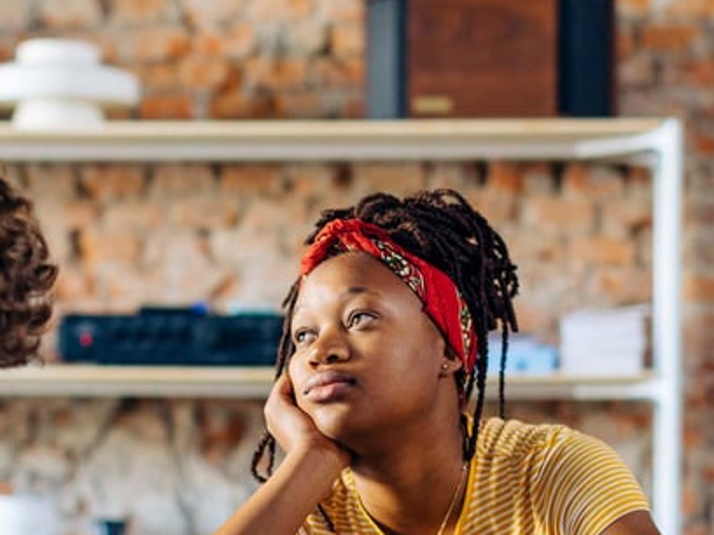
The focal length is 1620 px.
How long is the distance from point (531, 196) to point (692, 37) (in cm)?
51

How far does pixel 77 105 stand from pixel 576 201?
1.12 metres

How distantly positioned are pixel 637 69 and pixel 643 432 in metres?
0.82

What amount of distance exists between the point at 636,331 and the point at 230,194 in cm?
99

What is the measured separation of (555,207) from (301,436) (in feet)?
5.86

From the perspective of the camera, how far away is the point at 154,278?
3.69m

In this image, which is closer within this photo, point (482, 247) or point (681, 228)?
point (482, 247)

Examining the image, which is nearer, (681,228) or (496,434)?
(496,434)

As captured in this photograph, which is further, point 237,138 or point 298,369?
point 237,138

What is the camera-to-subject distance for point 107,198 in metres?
3.71

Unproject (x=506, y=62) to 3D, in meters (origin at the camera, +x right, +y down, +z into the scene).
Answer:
(0.31, -0.43, 3.37)

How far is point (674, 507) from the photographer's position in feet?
10.5

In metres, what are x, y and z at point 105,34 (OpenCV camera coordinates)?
(-0.58, -0.54, 3.75)

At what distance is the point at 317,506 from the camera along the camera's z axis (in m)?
1.96

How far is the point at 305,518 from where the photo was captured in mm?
1864

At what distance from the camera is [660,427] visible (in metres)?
3.31

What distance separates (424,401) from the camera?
198 centimetres

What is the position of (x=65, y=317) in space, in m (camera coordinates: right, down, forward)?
(-0.62, 0.11, 3.45)

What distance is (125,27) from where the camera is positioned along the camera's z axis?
3.74m

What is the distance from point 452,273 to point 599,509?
401 mm

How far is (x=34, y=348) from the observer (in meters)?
1.52
